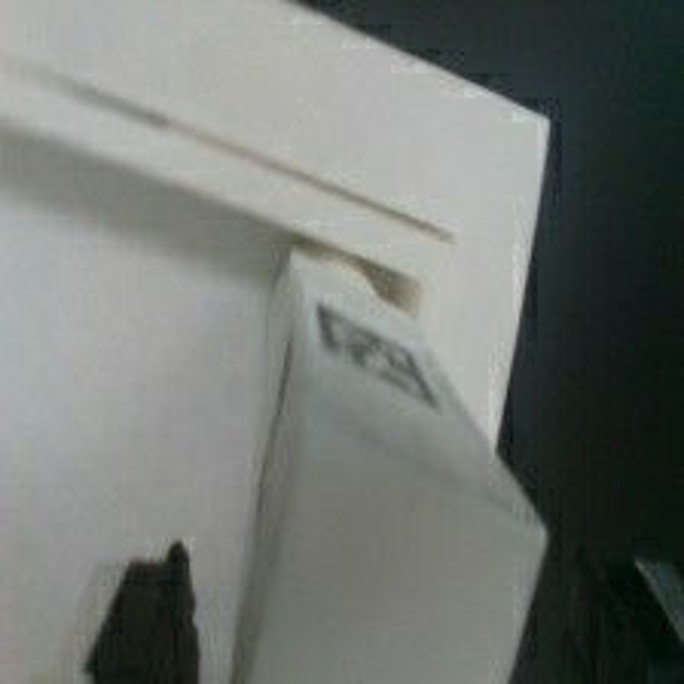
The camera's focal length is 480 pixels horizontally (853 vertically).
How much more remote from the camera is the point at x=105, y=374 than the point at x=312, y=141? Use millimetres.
26mm

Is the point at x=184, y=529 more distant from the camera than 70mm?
yes

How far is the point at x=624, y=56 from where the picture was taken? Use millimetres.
148mm

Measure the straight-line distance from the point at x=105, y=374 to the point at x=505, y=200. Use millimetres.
112mm

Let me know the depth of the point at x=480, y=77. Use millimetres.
143mm

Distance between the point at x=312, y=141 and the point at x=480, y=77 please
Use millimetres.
59mm

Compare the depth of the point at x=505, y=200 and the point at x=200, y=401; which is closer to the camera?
the point at x=505, y=200

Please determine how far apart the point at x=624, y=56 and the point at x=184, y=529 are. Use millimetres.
157mm

